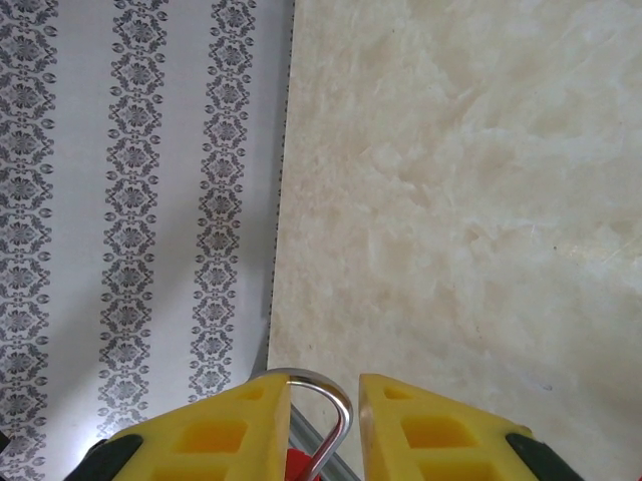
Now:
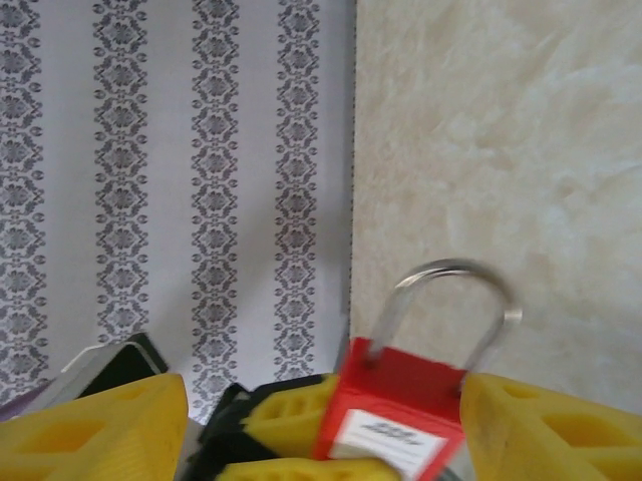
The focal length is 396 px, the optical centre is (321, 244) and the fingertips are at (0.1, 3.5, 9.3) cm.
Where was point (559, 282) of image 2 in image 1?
[461, 317]
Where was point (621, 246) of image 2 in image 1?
[513, 293]
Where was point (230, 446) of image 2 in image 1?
out of view
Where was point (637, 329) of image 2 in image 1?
[521, 367]
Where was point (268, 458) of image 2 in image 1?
out of view
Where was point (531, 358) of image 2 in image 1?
[433, 382]
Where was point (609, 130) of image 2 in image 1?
[511, 188]
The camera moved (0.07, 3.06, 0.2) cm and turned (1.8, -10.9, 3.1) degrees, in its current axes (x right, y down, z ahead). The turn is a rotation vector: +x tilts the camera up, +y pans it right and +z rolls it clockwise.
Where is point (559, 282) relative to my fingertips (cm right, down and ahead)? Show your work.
Match in image 1: (461, 317)
Lens distortion: small
Without the rotation = (461, 317) rotated by (-1.8, 10.9, -3.1) degrees = (559, 327)
Shift in y = 327 - 282 = 45 px
Pixels from centre = 327 - 244 = 83 px
Depth = (focal length · move down - pixels from centre · move ahead) / shift = (396 · 3.06 - 83 · 0.2) / 45 = (1211.76 - 16.6) / 45 = 1195.16 / 45 = 26.6 cm
Right of the camera ≈ 16.2 cm
Down from the camera ≈ 2.5 cm
Offset = (right, down, depth) - fingertips = (16.2, 2.5, 26.6) - (0.1, 3.5, 9.3) = (16.1, -1.0, 17.3) cm
Between the fingers? no
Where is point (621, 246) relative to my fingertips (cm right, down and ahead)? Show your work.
Match in image 1: (513, 293)
Lens distortion: small
Without the rotation = (513, 293) rotated by (-1.8, 10.9, -3.1) degrees = (621, 299)
Shift in y = 299 - 246 = 53 px
Pixels from centre = 299 - 244 = 55 px
Depth = (focal length · move down - pixels from centre · move ahead) / shift = (396 · 3.06 - 55 · 0.2) / 53 = (1211.76 - 11) / 53 = 1200.76 / 53 = 22.7 cm
Right of the camera ≈ 17.5 cm
Down from the camera ≈ 0.1 cm
Offset = (right, down, depth) - fingertips = (17.5, 0.1, 22.7) - (0.1, 3.5, 9.3) = (17.4, -3.4, 13.4) cm
Between the fingers? no
